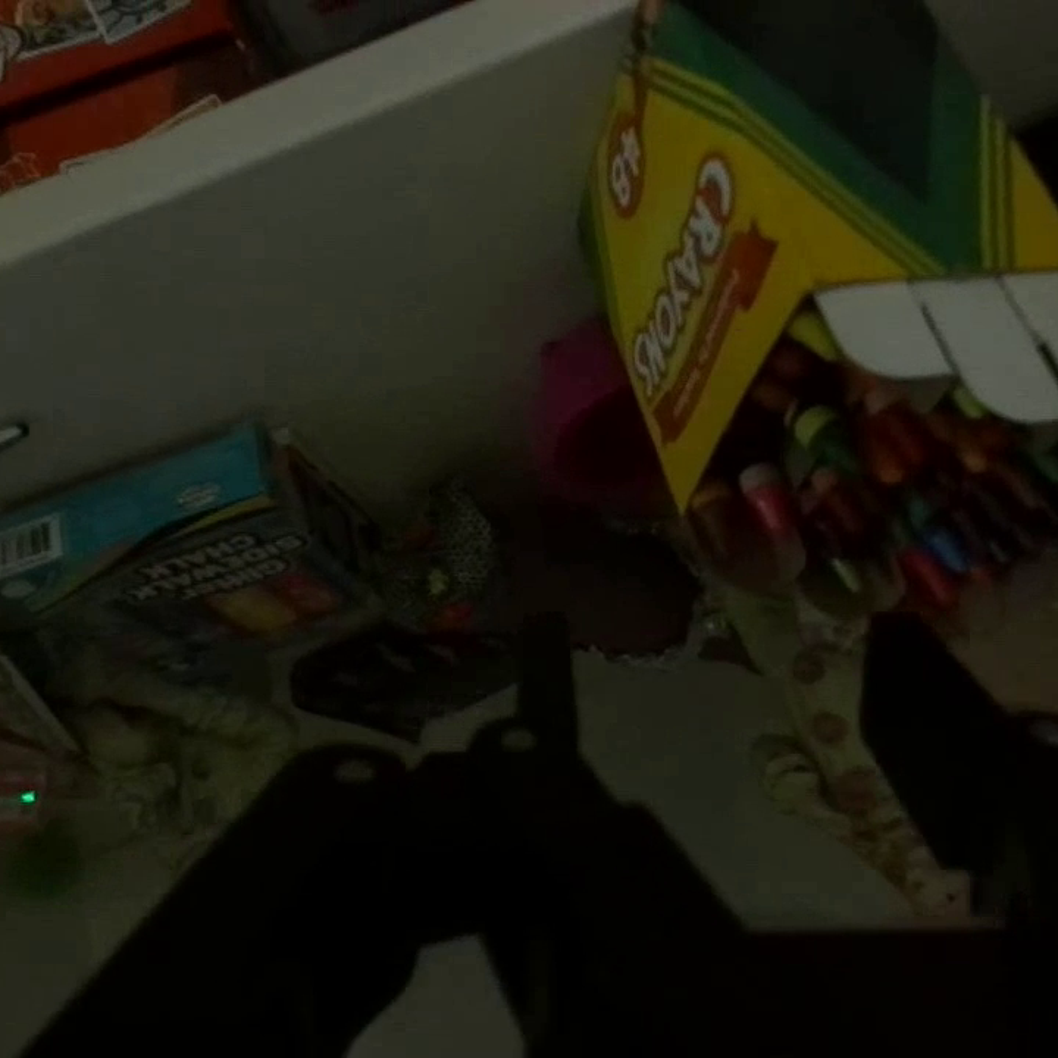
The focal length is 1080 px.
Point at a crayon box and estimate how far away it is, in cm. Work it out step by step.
Pixel: (187, 563)
Edge pixels: (37, 625), (356, 506)
Apparent span = √((356 - 37)² + (625 - 506)²) = 340 px
Real span ≈ 9.8 cm
Depth = focal length · real span / apparent span = 1080 · 9.8 / 340 = 31.1 cm
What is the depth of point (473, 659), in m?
0.458
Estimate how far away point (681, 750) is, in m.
0.544
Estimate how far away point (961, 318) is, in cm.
17.5
